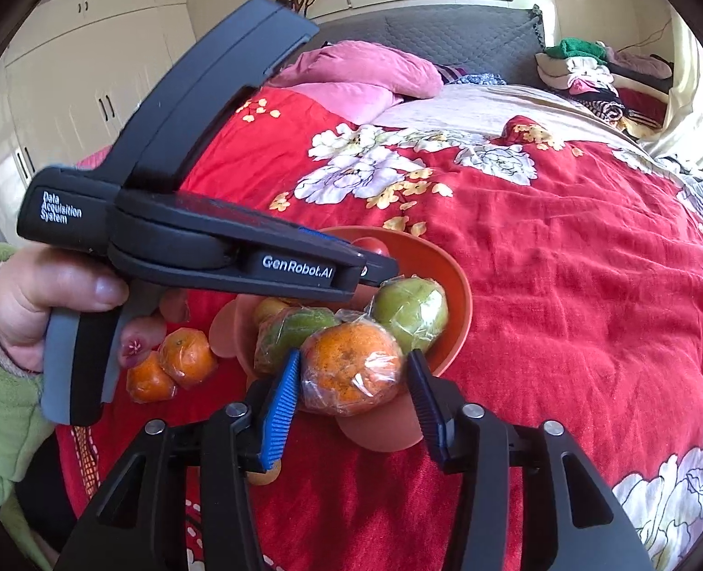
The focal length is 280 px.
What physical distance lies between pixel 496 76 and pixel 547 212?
1.77 metres

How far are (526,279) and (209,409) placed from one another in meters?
0.22

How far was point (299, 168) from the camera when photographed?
0.40 m

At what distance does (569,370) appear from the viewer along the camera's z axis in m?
0.11

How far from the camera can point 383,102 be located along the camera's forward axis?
70.0 cm

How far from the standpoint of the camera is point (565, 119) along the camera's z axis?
0.50 metres

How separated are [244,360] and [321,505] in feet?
0.31

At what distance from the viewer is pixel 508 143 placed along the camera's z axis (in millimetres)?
334

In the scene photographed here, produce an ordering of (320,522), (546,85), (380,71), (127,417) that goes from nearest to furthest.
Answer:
(320,522) → (127,417) → (380,71) → (546,85)

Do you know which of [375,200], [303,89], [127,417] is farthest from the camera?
[303,89]

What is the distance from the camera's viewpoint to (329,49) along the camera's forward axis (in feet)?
2.21

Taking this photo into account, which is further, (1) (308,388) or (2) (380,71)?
(2) (380,71)

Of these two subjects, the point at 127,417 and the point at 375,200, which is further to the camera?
the point at 375,200

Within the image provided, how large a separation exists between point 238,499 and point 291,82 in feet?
3.22

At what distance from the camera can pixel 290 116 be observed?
410 mm

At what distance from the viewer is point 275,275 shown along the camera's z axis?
3.24 inches

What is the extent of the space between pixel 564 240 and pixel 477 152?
18.7 centimetres

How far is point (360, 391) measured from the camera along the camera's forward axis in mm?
98

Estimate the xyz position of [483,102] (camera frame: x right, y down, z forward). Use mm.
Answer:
(431, -600, 707)

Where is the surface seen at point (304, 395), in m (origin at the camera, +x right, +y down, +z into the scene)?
(-0.019, 0.043, 0.104)

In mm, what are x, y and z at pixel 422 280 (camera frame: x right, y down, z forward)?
(37, -3, 145)

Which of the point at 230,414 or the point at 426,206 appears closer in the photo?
the point at 230,414

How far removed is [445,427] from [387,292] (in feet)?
0.27
